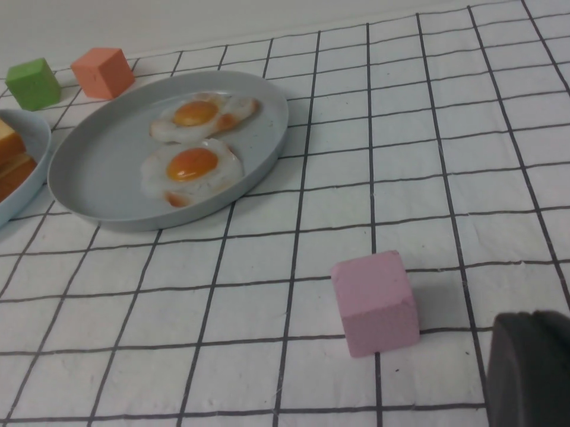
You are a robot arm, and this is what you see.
[INFO] farthest of pixel x=392, y=200 and pixel x=568, y=312: pixel x=392, y=200
[INFO] pixel x=100, y=345 behind pixel x=487, y=333 (depth): 5.1 centimetres
[INFO] camera range to pixel x=366, y=395: 25.1 centimetres
[INFO] pixel x=98, y=133 range from camera: 46.8 centimetres
